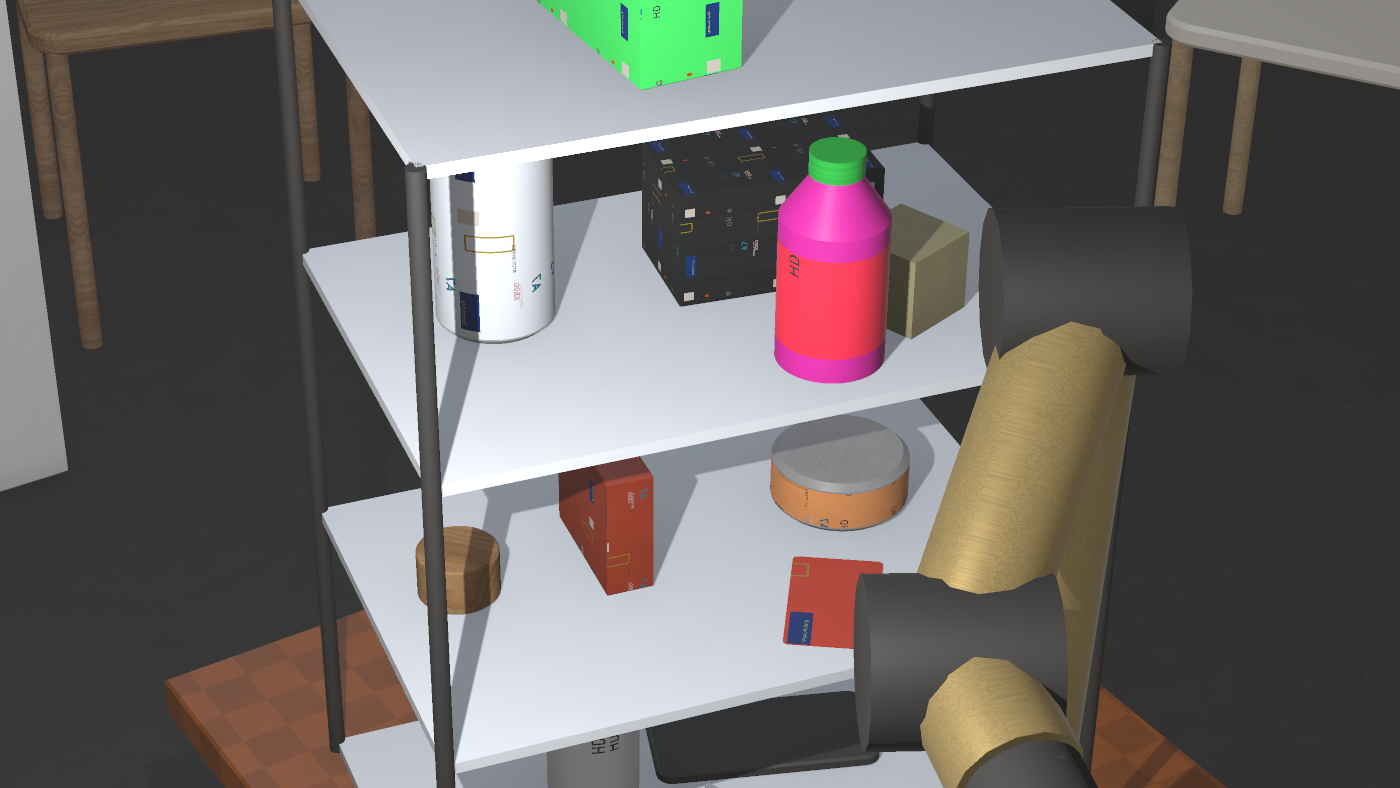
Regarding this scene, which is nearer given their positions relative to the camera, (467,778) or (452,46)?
(452,46)

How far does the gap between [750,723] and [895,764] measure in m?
0.098

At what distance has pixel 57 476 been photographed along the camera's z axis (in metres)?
3.443

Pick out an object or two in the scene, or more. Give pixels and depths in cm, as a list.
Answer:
- can (494, 251): 147.7 cm

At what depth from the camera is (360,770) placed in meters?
1.766

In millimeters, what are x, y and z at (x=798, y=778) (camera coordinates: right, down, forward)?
(63, 245, 1764)

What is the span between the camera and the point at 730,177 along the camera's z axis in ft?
5.022

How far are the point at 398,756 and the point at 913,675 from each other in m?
0.673

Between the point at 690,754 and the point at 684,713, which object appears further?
the point at 690,754

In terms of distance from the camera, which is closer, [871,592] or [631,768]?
[871,592]

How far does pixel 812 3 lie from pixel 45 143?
2.674m

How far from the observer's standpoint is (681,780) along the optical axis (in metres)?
1.756

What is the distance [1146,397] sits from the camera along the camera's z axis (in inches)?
142.80

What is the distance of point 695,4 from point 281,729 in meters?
0.668

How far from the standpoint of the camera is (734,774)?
5.775ft

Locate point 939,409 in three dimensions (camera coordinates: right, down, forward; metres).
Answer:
(0.311, 0.020, 3.597)

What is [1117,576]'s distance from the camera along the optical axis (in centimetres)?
328.9

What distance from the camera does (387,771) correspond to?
69.51 inches
